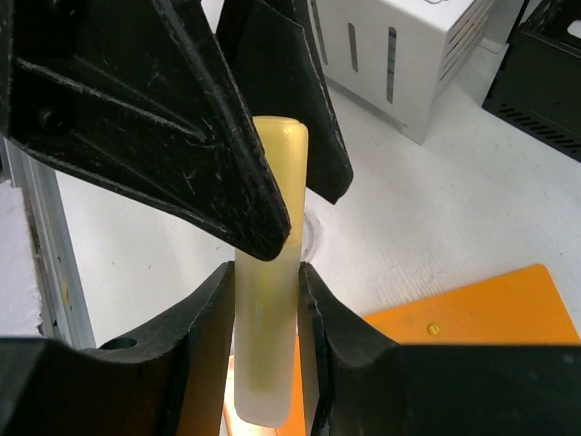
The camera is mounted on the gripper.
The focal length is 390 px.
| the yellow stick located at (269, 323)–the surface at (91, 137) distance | 3.3 inches. |
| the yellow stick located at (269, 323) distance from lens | 5.5 inches. |
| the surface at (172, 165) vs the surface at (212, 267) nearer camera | The surface at (172, 165). |
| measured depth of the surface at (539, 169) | 11.5 inches. |
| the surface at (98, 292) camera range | 13.6 inches. |
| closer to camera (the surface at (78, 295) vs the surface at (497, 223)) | The surface at (497, 223). |
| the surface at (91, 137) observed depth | 4.3 inches. |
